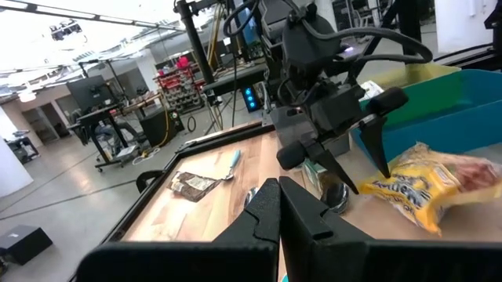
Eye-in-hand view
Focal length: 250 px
- remaining fingertip advance to the snack packet @ <438, 180>: 14.4 cm
- the snack packet @ <438, 180> sideways correction: Right by 18.7 cm
